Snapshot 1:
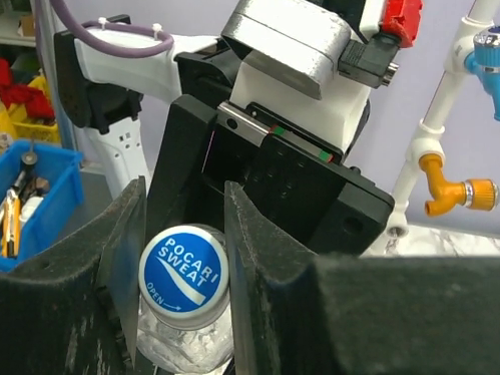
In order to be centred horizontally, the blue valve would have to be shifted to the left.
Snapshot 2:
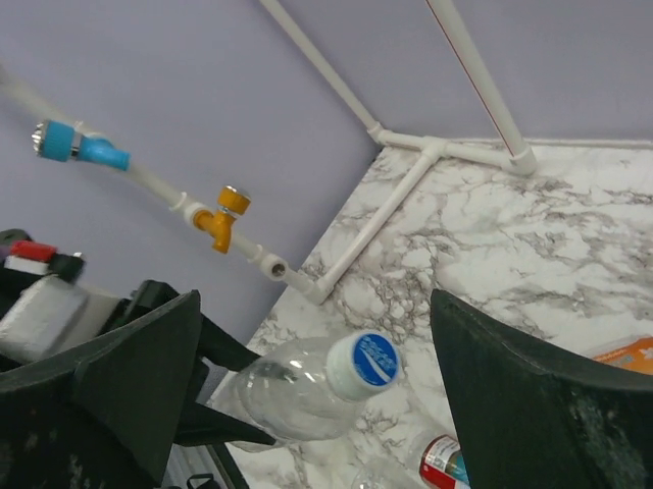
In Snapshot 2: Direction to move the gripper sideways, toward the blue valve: left.
